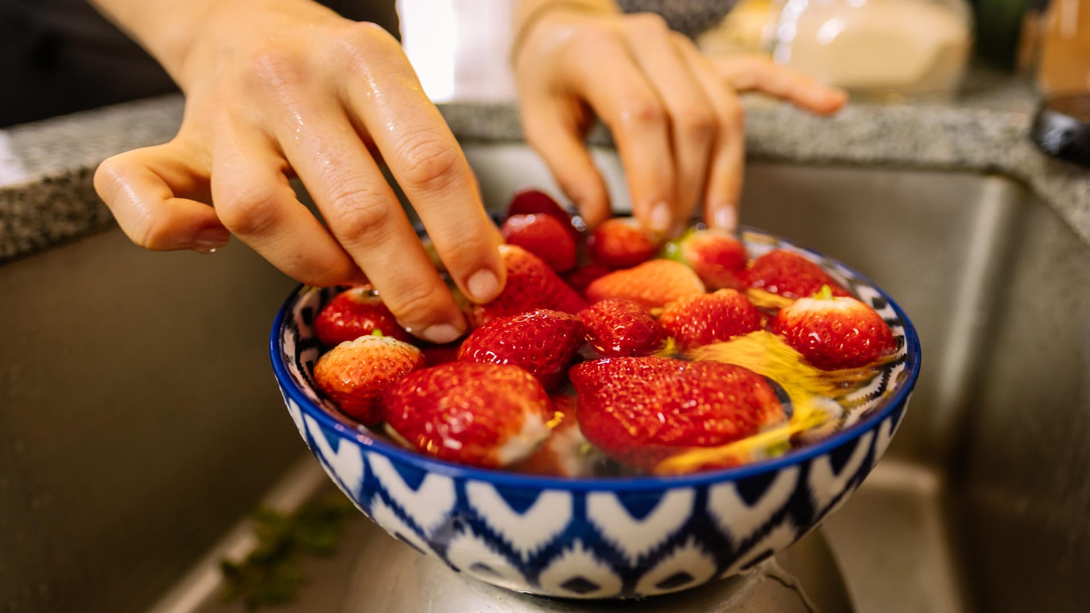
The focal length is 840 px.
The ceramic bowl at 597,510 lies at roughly 196 mm from the camera.
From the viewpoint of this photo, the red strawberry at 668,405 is 228 mm away.
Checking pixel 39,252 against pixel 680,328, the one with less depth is pixel 680,328.
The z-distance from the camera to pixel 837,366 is 262 mm.
